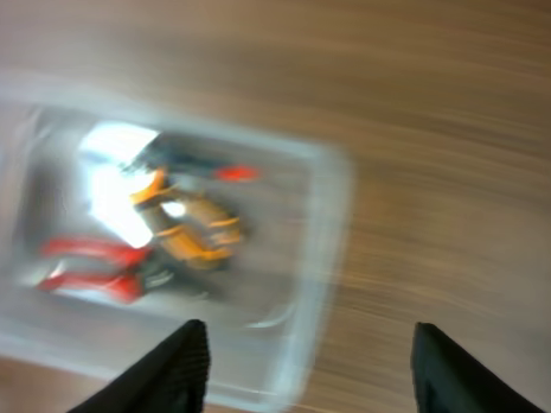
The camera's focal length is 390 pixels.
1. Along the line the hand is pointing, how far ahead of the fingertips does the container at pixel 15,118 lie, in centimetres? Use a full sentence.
Along the tool axis, the container at pixel 15,118 sits beyond the tool tip by 29 cm.
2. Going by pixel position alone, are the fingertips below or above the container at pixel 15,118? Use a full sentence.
In the photo, the fingertips are below the container at pixel 15,118.
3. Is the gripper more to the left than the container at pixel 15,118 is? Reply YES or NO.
NO
